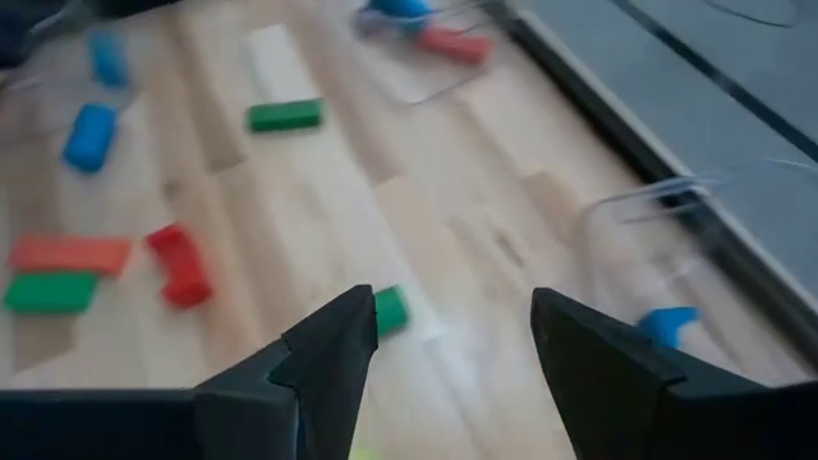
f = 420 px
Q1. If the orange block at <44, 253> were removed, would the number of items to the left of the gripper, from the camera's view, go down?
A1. yes

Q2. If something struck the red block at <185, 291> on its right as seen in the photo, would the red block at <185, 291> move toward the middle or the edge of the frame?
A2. the edge

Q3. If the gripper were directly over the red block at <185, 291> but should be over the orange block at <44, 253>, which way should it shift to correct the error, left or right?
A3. left

